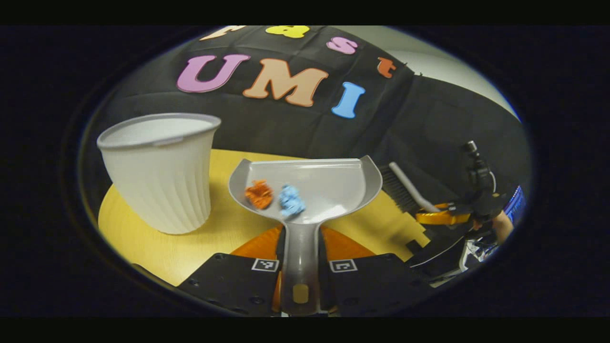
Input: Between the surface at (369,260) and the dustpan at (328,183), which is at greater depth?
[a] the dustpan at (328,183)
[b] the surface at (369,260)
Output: a
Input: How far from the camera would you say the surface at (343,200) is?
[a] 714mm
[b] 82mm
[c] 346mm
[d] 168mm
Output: d
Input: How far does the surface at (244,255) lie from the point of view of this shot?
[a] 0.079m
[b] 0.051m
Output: a
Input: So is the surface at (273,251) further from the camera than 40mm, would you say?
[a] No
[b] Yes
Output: b
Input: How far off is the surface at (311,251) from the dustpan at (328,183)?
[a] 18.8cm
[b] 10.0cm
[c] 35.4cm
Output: b
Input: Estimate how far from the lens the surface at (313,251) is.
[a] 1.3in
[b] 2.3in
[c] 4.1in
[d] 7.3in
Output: c
